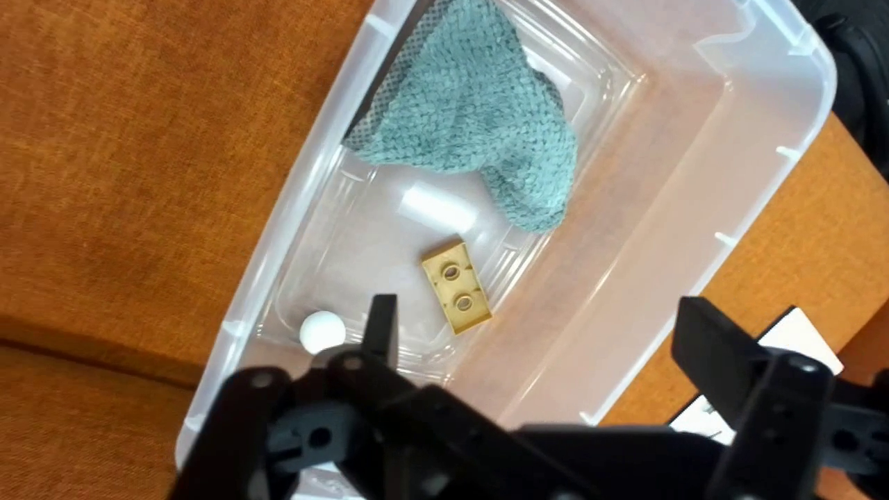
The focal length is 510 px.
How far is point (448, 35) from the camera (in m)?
0.31
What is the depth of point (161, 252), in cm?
37.2
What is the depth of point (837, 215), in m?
0.60
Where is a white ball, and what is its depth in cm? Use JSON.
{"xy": [323, 332], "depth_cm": 41.8}
